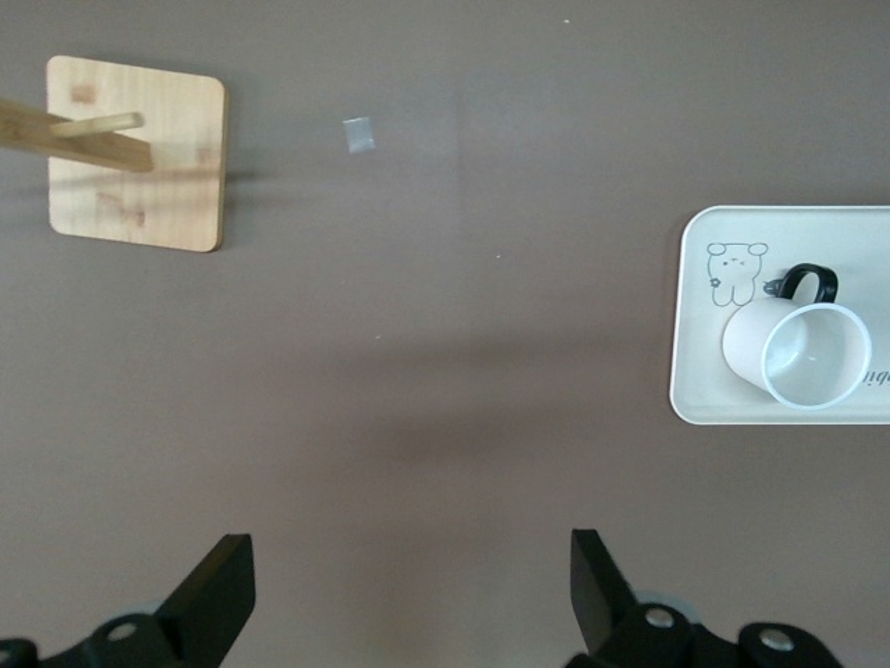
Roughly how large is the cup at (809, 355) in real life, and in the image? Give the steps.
Physical span: about 11.0 cm
Opposite edges: (766, 298), (843, 400)
Span in the image = sqrt((843 - 766)^2 + (400 - 298)^2) = 128 px
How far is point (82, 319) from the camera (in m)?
0.540
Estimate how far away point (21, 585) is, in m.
0.596
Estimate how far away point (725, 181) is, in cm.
51.4
